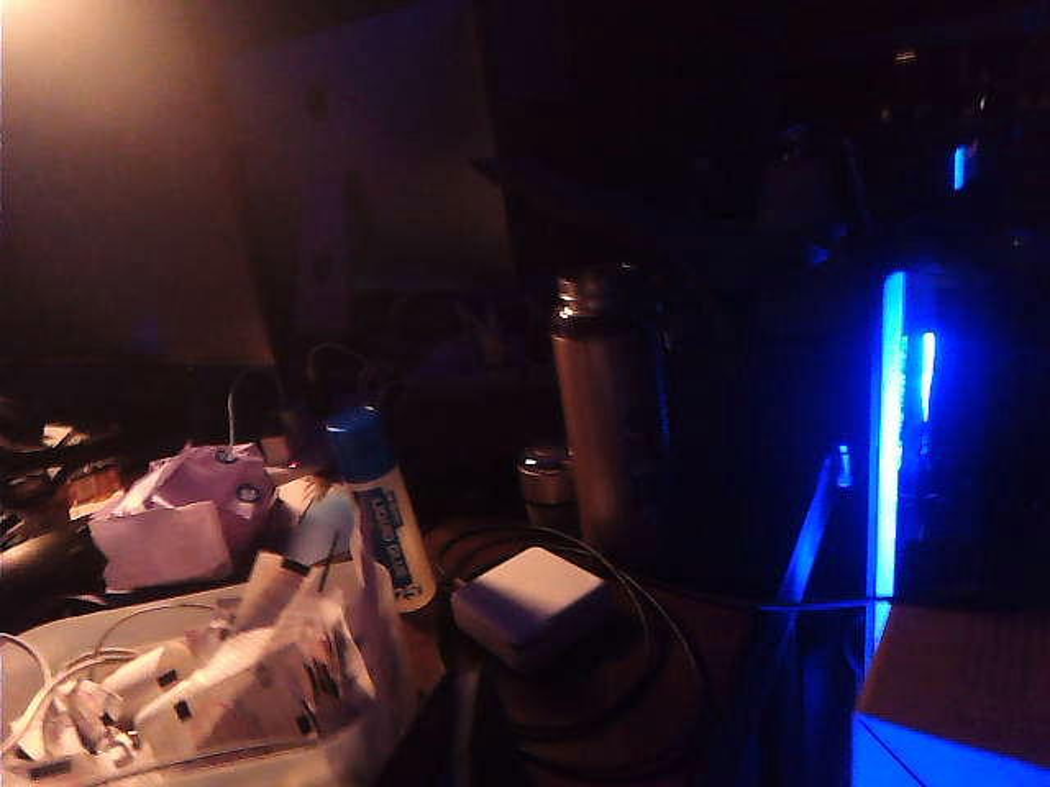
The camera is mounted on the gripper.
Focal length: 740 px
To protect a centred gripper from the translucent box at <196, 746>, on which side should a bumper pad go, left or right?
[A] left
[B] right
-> [A]
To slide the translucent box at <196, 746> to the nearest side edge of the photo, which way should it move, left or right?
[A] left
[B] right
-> [A]
